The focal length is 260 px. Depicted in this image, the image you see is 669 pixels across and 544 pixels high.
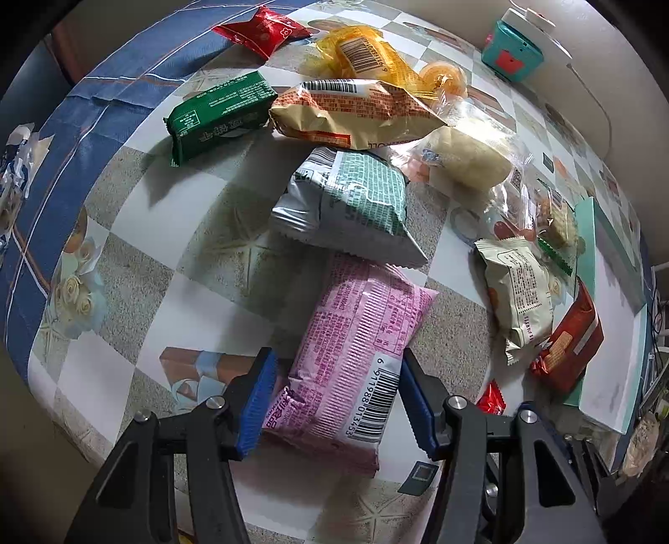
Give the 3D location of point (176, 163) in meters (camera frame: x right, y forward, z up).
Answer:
(-0.093, 0.118, 0.073)

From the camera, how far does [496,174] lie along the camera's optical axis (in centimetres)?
13.0

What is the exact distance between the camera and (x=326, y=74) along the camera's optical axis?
161mm

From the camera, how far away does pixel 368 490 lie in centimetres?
11.4

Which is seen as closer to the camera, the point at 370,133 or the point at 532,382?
the point at 370,133

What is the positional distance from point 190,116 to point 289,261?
0.370ft

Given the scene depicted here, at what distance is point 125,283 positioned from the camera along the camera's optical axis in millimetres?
115

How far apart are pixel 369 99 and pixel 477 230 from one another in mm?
110

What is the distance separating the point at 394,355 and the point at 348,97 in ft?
0.412

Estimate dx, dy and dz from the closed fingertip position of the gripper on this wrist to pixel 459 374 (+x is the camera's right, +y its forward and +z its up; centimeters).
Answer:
(7.7, 0.5, -1.8)

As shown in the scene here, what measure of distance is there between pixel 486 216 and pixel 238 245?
0.167 metres

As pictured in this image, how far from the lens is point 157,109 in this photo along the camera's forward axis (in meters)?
0.136

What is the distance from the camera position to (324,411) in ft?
0.292

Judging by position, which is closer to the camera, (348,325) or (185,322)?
(348,325)

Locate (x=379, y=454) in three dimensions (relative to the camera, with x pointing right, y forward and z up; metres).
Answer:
(0.026, 0.119, -0.092)

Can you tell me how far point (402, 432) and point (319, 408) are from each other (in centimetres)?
6.7

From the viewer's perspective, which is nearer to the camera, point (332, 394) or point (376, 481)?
point (332, 394)

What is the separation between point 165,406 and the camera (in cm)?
10.7

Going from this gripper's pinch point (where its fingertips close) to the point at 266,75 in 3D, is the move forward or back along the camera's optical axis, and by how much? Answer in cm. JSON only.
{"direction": "forward", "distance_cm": 2.3}

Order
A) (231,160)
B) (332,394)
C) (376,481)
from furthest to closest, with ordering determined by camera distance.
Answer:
(231,160), (376,481), (332,394)

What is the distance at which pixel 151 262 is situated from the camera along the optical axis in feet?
0.394

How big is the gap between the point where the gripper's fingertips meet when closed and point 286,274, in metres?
0.048

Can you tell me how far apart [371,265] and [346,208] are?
27 millimetres

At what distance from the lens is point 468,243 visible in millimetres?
151

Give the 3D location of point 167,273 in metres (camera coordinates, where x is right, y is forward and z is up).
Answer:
(-0.092, 0.121, 0.008)

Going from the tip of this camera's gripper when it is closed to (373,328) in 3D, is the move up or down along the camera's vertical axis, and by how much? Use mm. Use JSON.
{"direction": "up", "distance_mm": 19}

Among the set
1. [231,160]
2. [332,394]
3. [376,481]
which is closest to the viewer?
[332,394]
